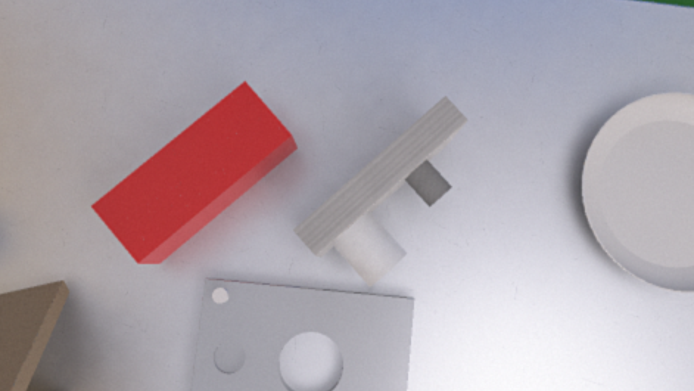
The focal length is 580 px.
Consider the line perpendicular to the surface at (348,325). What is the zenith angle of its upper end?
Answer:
Roughly 0 deg
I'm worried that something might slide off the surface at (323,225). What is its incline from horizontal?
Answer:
Roughly 0 deg
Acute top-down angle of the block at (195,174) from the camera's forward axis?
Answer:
Roughly 50 deg
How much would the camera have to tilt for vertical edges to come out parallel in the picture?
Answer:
Roughly 83 deg
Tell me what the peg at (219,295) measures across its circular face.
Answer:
Roughly 0.4 inches
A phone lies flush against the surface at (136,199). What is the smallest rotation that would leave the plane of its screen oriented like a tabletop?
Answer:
Roughly 0 deg
